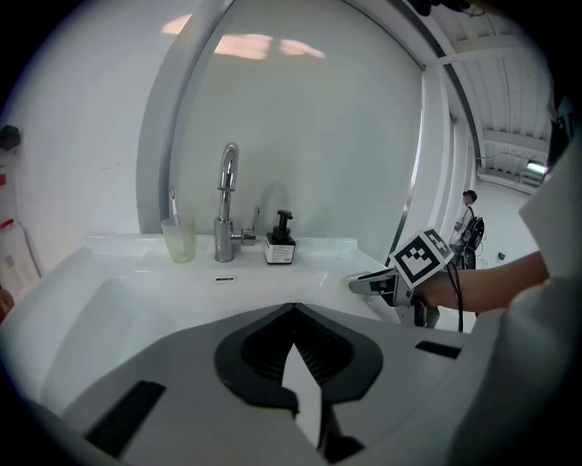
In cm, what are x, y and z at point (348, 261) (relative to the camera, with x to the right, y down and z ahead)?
(20.3, 10.3, 46.2)

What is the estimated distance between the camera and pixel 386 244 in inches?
36.57

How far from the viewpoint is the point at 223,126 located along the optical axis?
38.5 cm

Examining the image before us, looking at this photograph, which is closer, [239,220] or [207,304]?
[207,304]

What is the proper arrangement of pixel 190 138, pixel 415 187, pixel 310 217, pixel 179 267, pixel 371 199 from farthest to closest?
pixel 415 187 → pixel 371 199 → pixel 310 217 → pixel 190 138 → pixel 179 267

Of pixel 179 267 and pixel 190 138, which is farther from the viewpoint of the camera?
pixel 190 138

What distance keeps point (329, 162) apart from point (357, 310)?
0.575 meters

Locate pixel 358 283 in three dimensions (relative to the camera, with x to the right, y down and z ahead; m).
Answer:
(0.141, 0.107, 0.261)

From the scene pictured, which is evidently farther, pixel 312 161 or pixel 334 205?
pixel 334 205

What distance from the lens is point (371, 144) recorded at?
1.978ft

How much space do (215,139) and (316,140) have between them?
1.298 feet

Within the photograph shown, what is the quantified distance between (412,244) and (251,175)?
0.511 m

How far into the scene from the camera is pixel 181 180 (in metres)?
0.395

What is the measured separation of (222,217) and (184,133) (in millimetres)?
387

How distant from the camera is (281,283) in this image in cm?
35.0

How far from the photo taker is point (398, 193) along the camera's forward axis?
803 mm

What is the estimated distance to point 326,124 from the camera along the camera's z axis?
1.633 ft

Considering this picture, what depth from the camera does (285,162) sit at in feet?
1.658

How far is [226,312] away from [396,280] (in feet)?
1.250

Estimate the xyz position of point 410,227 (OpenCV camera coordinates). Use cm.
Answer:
(99.8, -4.8, 94.1)

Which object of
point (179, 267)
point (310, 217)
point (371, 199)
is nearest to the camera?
point (179, 267)

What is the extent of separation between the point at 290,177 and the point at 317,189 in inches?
5.47

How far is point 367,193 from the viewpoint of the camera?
2.290 feet
